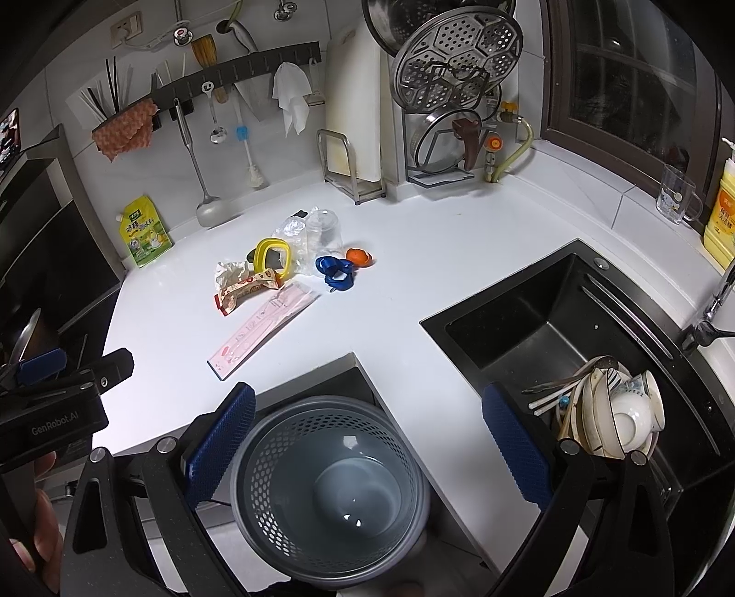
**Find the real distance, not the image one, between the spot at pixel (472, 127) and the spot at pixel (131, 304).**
Close to 32.6 inches.

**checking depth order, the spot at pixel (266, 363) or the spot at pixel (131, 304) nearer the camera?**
The closer one is the spot at pixel (266, 363).

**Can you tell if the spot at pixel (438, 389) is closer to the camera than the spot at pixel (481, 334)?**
Yes.

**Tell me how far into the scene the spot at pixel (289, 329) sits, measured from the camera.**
Somewhere near 15.4 inches.

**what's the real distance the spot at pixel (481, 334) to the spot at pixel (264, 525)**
Straight line: 17.7 inches.

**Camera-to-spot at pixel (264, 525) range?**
Approximately 11.8 inches.

